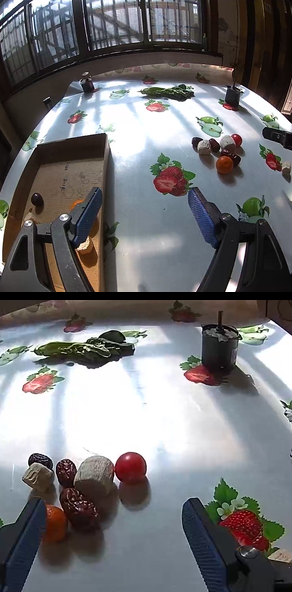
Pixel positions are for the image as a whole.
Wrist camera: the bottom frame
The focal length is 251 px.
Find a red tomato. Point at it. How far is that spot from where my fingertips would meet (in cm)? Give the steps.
Where the fingertips would meet: pixel (115, 504), depth: about 12.9 cm
Red tomato: pixel (131, 466), depth: about 22.4 cm
Ahead = object depth - fingertip depth = 22.4 - 12.9 = 9.5 cm
Right of the fingertips: about 1.5 cm
Down from the fingertips: about -0.9 cm
Total distance = sqrt(ahead^2 + right^2 + down^2) = sqrt(9.5^2 + 1.5^2 + (-0.9)^2) = 9.7 cm
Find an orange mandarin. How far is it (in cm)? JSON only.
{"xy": [55, 523], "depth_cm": 19.2}
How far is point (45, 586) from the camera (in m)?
0.174
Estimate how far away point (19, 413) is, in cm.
35.1
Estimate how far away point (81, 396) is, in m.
0.355
